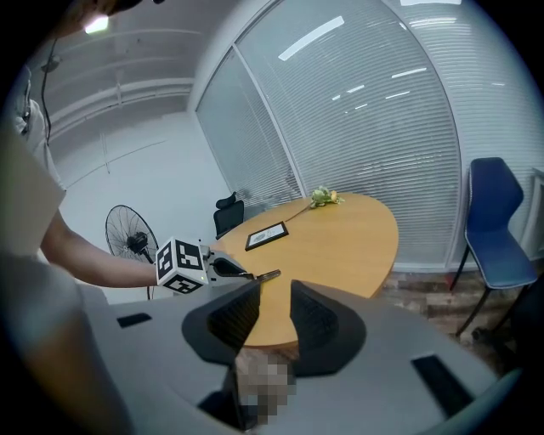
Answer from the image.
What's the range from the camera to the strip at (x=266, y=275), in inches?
13.1 inches

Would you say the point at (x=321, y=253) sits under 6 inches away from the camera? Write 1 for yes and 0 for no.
0

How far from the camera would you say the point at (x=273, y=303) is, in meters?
0.254 meters

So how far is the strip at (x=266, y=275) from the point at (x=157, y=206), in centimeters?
181.0 centimeters

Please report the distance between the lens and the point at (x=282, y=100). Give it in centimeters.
73.6 centimeters

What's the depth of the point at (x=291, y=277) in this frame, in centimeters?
30.9 centimeters

